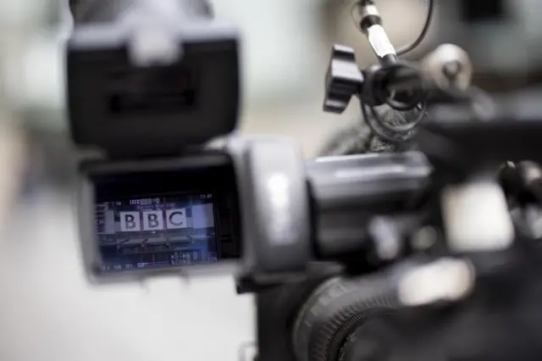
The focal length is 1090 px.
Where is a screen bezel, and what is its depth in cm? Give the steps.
Position in the image: (148, 167)
Edge pixels: (79, 226), (236, 189)
Apparent size = √((236 - 79)² + (226 - 189)²) = 161 px
Real size ≈ 8.8 cm
Depth = focal length × real size / apparent size = 1090 × 8.8 / 161 = 59.6 cm
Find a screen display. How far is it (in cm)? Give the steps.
Position in the image: (157, 231)
Edge pixels: (96, 236), (216, 226)
Apparent size = √((216 - 96)² + (236 - 226)²) = 120 px
Real size ≈ 6.8 cm
Depth = focal length × real size / apparent size = 1090 × 6.8 / 120 = 61.8 cm
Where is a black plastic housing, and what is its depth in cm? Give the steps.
Position in the image: (151, 90)
Edge pixels: (68, 97), (237, 83)
Apparent size = √((237 - 68)² + (97 - 83)²) = 170 px
Real size ≈ 8.8 cm
Depth = focal length × real size / apparent size = 1090 × 8.8 / 170 = 56.4 cm
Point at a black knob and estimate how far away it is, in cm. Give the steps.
Position in the image: (341, 79)
Edge pixels: (336, 112), (346, 47)
Apparent size = √((346 - 336)² + (112 - 47)²) = 66 px
Real size ≈ 3.8 cm
Depth = focal length × real size / apparent size = 1090 × 3.8 / 66 = 62.8 cm
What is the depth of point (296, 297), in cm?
72.1
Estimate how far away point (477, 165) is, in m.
0.517
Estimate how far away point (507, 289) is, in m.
0.507
